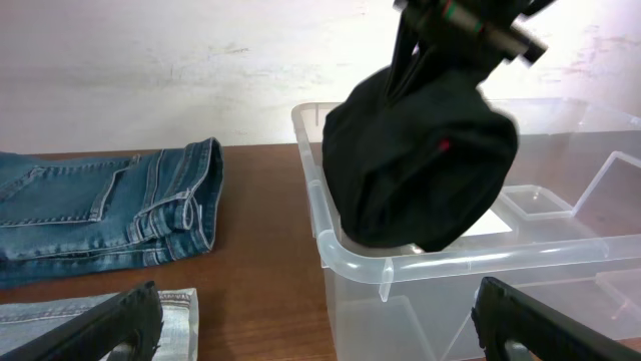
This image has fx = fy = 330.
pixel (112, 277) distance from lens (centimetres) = 32.9
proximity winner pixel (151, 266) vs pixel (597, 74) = pixel (151, 266)
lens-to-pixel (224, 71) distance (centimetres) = 56.0
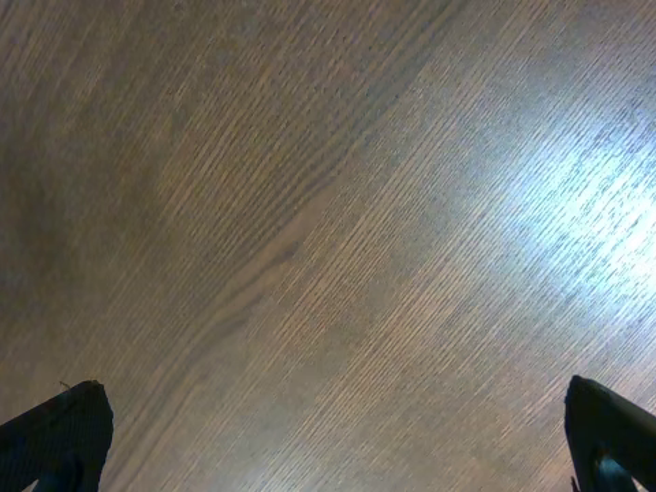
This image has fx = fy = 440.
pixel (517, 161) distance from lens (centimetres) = 24.7
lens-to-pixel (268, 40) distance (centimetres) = 22.6
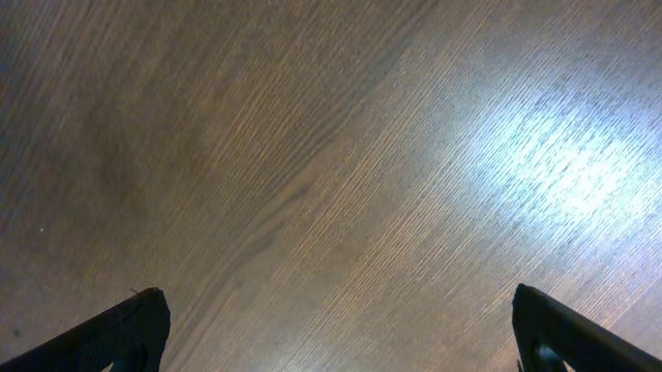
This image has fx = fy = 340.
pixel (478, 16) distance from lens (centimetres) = 22.9
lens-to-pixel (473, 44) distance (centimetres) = 23.3
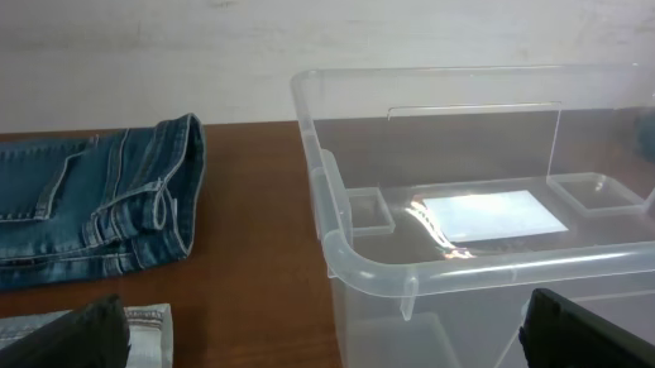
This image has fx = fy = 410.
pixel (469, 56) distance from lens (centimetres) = 62.7
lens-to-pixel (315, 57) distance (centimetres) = 59.5
